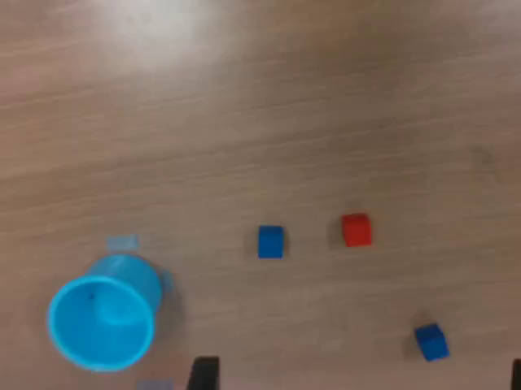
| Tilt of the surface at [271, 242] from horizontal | 18 deg |
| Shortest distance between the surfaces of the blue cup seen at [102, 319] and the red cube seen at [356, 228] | 19.1 cm |
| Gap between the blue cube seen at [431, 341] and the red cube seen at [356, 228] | 12.4 cm |
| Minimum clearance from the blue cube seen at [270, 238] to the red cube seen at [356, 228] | 5.9 cm |
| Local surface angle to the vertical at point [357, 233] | 86 deg |
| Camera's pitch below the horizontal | 74 deg |
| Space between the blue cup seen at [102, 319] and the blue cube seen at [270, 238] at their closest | 10.4 cm |
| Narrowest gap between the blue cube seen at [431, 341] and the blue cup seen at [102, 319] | 27.0 cm |
